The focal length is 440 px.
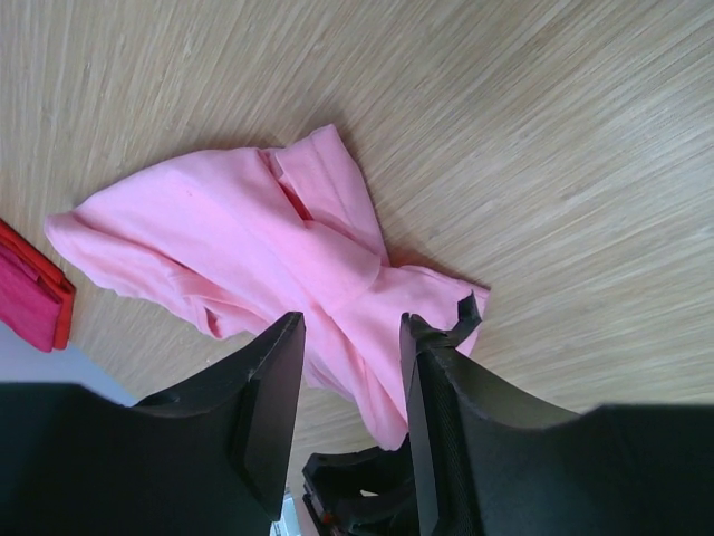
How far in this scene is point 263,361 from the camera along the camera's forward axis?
9.6cm

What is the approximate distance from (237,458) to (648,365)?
274mm

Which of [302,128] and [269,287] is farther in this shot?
[269,287]

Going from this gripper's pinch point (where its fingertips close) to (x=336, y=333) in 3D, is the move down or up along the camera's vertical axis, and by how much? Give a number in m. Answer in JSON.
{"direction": "down", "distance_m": 0.028}

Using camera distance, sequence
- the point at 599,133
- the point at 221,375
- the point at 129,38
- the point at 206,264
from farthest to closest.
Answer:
the point at 206,264, the point at 129,38, the point at 599,133, the point at 221,375

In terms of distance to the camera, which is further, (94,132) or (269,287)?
(94,132)

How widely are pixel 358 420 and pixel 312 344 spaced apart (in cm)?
17.1

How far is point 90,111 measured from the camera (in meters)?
0.36

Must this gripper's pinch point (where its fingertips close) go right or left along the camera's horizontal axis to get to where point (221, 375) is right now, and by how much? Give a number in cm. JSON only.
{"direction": "left", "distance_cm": 2.5}

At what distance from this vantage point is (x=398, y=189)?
269mm

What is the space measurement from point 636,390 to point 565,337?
56 mm

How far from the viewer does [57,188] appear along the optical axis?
18.12 inches

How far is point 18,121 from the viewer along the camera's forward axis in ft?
1.37

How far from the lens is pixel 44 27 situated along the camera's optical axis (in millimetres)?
327

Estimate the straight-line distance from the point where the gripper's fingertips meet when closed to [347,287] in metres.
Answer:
0.12

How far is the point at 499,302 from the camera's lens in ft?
0.93

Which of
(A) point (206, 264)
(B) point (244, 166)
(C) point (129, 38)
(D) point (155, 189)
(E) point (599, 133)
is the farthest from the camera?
(A) point (206, 264)

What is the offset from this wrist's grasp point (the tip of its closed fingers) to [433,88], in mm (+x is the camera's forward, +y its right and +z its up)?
(74, 41, 110)

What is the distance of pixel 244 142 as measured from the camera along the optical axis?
0.996 ft

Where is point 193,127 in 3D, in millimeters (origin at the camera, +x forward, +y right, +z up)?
(317, -121, 102)

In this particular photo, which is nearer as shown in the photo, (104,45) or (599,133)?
(599,133)

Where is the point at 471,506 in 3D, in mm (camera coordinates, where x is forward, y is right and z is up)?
(66, 17, -36)

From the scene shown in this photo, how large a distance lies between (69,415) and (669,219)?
24.8 centimetres

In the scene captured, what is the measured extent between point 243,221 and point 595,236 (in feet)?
0.67

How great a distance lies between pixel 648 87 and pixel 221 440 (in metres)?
0.21

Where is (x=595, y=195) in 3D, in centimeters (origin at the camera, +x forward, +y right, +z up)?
(21.8, 11.9, 3.6)

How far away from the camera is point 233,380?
85 millimetres
